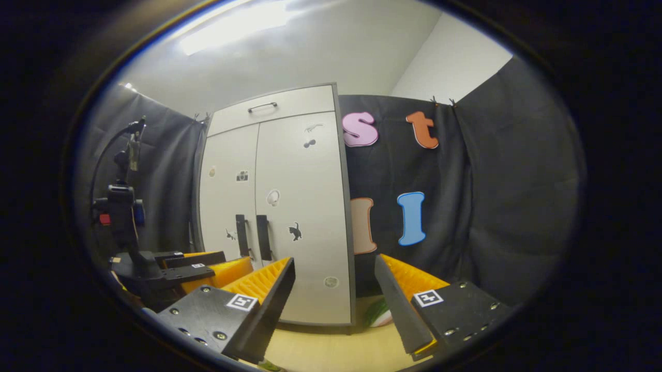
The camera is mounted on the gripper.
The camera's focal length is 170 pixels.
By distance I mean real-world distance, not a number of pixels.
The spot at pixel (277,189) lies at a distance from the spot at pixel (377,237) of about 56.1 centimetres.
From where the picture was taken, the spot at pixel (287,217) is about 45.0 centimetres away.
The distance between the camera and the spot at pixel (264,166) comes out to 47.7 centimetres.
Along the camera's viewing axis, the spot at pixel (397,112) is 84.2 centimetres out.
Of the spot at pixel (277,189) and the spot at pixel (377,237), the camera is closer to the spot at pixel (277,189).
